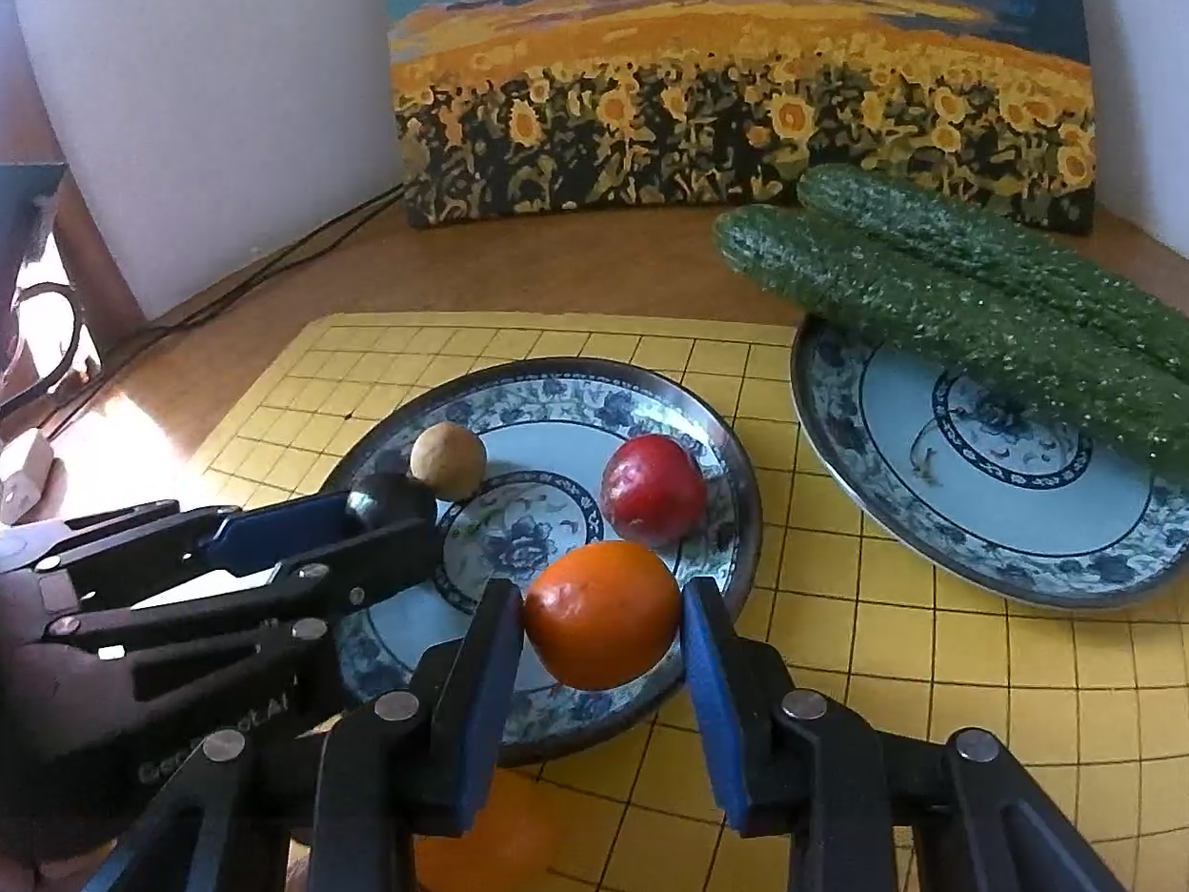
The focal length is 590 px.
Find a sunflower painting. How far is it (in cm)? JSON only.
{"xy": [637, 3], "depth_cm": 29.0}
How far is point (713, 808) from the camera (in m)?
0.118
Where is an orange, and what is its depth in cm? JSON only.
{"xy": [605, 610], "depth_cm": 11.3}
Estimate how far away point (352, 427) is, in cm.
24.0
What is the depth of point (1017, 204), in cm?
28.2
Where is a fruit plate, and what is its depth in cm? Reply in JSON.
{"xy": [547, 420], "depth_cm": 21.3}
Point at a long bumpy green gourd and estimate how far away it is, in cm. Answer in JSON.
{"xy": [1077, 377], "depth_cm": 13.3}
